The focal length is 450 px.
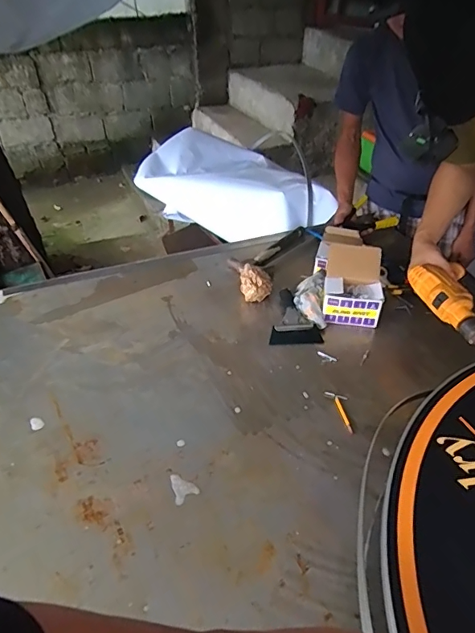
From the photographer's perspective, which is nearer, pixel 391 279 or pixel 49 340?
pixel 49 340

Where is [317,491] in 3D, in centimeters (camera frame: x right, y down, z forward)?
(13.4, 29.4, 76.6)

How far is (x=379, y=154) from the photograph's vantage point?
55.85 inches

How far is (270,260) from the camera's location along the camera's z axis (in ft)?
4.22

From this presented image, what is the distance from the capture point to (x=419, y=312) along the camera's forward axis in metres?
1.11

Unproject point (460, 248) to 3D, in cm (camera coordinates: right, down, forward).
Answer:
(73.0, -22.3, 146.9)

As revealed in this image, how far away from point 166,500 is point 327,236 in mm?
796

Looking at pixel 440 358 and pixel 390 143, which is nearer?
pixel 440 358

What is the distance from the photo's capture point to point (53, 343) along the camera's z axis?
41.13 inches

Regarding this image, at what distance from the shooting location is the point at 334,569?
0.66 metres

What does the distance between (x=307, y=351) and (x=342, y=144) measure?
0.80 m

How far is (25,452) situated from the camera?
811 millimetres

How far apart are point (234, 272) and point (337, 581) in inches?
31.38

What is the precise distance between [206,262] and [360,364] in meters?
0.53

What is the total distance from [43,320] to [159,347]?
0.30 metres

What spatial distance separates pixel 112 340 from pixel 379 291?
63.5 centimetres

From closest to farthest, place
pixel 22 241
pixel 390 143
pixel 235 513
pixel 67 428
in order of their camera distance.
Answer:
pixel 235 513
pixel 67 428
pixel 390 143
pixel 22 241

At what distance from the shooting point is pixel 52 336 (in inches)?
41.96

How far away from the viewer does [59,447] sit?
0.82 m

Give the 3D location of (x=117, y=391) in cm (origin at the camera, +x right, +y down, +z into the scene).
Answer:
(-24.3, 15.2, 92.7)

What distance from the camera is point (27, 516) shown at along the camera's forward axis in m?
0.72

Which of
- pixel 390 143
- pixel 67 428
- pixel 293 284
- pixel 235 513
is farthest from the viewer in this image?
pixel 390 143

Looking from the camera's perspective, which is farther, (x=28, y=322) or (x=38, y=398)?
(x=28, y=322)
